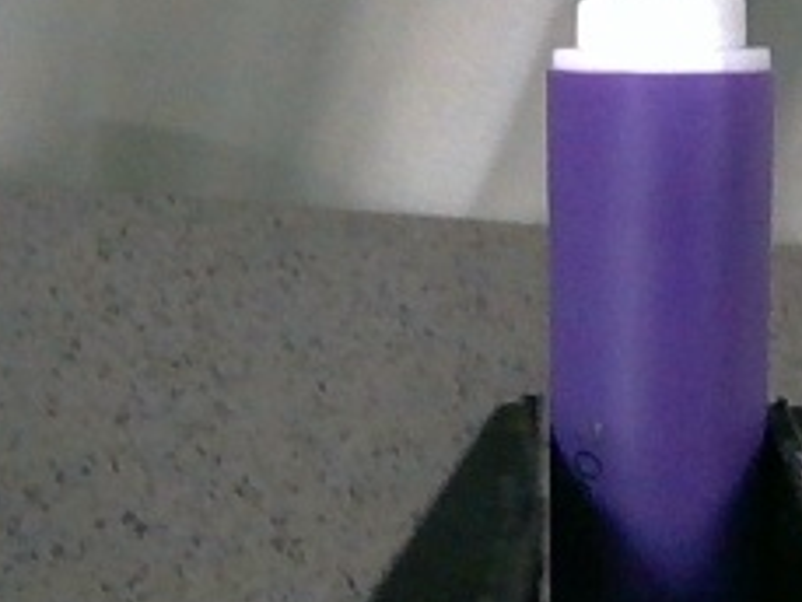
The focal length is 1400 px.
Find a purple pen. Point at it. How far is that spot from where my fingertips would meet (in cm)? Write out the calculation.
Where the fingertips would meet: at (629, 459), depth ≈ 10.2 cm
Purple pen: at (660, 106), depth ≈ 8.7 cm
Forward = object depth - fingertip depth = 8.7 - 10.2 = -1.5 cm
Right of the fingertips ≈ 0.1 cm
Down from the fingertips ≈ -2.5 cm
Distance = √(forward² + right² + down²) = √((-1.5)² + 0.1² + (-2.5)²) = 2.9 cm
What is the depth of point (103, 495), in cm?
28.2
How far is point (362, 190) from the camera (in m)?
0.402
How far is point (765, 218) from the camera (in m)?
0.091
